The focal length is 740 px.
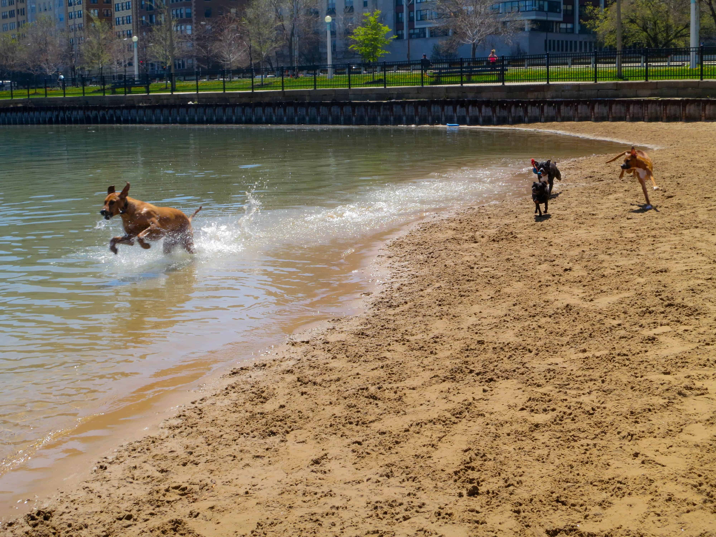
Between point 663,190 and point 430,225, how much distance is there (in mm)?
4248

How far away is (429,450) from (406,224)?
8.93 m

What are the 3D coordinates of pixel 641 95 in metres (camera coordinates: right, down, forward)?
(13.42, -8.18, 35.06)

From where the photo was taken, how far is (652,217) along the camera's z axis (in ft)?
36.0

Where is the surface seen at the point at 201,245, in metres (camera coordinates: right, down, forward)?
(-2.58, -0.37, 12.17)

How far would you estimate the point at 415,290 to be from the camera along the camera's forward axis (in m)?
8.72

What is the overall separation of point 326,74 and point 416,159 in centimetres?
3747

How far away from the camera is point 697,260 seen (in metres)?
8.05

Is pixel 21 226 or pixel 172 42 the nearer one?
pixel 21 226

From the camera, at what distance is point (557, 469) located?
168 inches

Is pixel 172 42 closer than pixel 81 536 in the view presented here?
No

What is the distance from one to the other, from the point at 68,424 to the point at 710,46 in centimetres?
4695

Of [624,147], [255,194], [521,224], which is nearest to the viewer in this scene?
[521,224]

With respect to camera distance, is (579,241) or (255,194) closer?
(579,241)

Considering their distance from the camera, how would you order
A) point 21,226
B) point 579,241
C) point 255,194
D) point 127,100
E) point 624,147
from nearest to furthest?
point 579,241
point 21,226
point 255,194
point 624,147
point 127,100

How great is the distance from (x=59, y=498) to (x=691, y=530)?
3525mm

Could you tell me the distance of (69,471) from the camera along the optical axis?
15.9ft

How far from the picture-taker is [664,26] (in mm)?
62656

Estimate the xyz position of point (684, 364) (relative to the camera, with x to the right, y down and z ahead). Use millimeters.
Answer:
(2375, 698, 5395)

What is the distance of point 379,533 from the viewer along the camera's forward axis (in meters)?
3.86

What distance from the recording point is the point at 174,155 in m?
30.5

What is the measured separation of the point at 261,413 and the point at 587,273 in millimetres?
4478

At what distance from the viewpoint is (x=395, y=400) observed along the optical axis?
18.2ft
